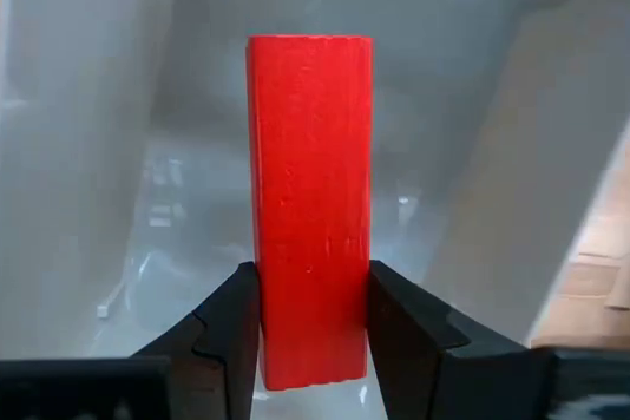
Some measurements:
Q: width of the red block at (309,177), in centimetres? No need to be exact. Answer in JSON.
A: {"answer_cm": 3}
